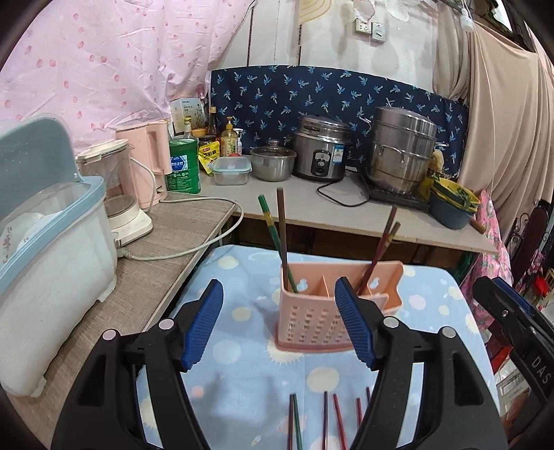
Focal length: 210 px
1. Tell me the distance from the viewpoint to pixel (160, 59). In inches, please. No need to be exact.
22 inches
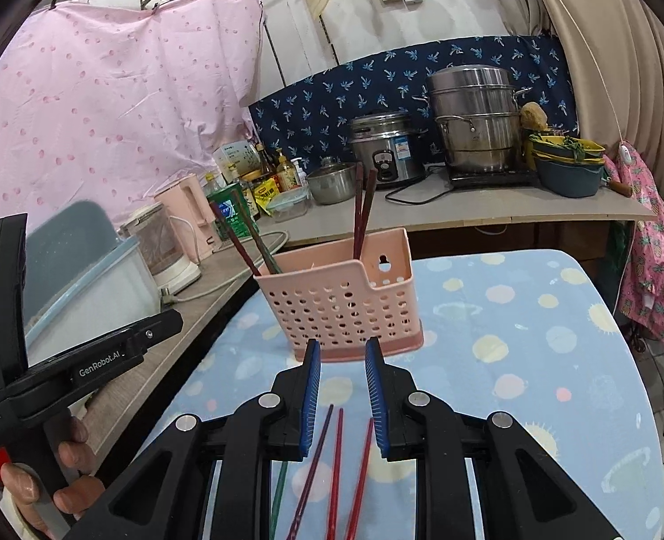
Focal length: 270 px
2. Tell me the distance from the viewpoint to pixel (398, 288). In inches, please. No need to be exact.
12 inches
